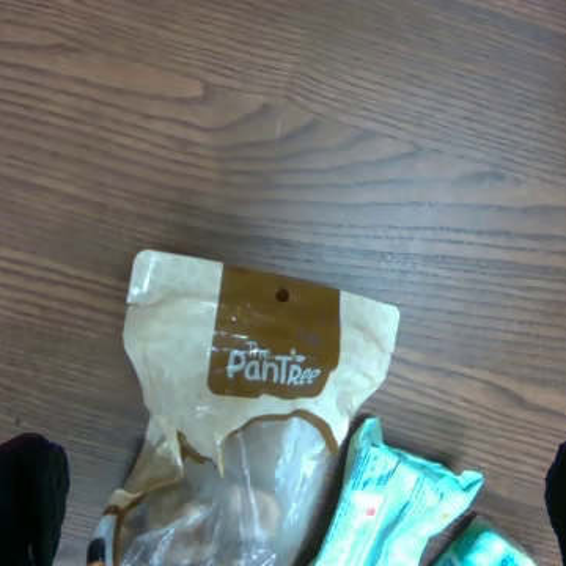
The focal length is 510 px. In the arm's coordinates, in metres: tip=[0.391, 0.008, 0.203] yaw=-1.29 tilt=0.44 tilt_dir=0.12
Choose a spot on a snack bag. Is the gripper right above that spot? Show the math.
Snack bag: at (253, 354)
Spot straight below the gripper: (275, 346)
Error right in the picture ≈ -0.011 m
Error up in the picture ≈ -0.003 m
Picture right, in the arm's axes = (cos(yaw), sin(yaw)) = (cos(-1.29), sin(-1.29)) = (0.277, -0.961)
Picture up, in the arm's axes = (-sin(yaw), cos(yaw)) = (0.961, 0.277)
Move = error right × picture right + error up × picture up = -0.011 × (0.277, -0.961) + (-0.003) × (0.961, 0.277) = (-0.006, 0.010) m
New position = tip + move = (0.391, 0.008) + (-0.006, 0.010) = (0.385, 0.018) m
Distance to move = √((-0.006)² + 0.010²) = 0.012 m
Lined up (within 0.02 m)? 0.012 < 0.02, so yes
